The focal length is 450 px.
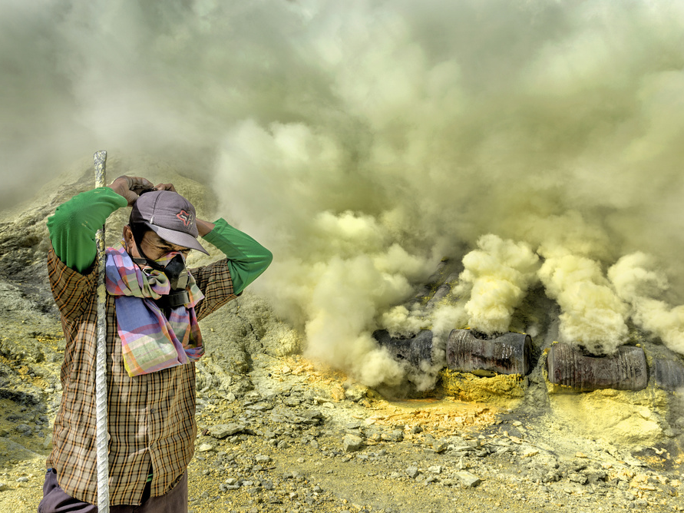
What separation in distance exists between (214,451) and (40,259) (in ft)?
18.3

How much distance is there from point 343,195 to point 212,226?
6664 millimetres

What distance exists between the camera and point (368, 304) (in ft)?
22.8

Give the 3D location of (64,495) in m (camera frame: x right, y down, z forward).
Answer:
(-0.87, 0.75, 1.39)

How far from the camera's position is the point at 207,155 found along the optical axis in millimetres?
9812

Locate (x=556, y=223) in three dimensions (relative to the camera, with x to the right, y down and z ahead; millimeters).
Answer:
(3292, -512, 7083)

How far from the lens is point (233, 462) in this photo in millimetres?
4041

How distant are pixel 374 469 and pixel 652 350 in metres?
3.81

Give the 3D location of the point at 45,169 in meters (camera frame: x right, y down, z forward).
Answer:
(-6.69, -1.97, 9.99)

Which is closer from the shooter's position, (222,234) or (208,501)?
(222,234)

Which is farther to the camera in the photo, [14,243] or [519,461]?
[14,243]

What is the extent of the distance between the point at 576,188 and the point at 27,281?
8726mm

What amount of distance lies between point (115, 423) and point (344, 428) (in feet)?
13.2

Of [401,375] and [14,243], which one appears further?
[14,243]

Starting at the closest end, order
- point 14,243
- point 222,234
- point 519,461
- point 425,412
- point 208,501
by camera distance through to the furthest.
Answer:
point 222,234, point 208,501, point 519,461, point 425,412, point 14,243

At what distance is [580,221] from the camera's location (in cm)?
695

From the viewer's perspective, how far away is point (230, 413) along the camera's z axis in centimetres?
505

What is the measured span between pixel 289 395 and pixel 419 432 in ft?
5.45

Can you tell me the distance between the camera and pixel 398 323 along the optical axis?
22.2ft

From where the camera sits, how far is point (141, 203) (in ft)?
5.22

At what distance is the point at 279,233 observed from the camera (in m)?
7.79

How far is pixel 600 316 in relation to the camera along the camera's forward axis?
575 centimetres

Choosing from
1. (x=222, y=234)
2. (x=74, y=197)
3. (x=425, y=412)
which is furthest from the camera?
(x=425, y=412)
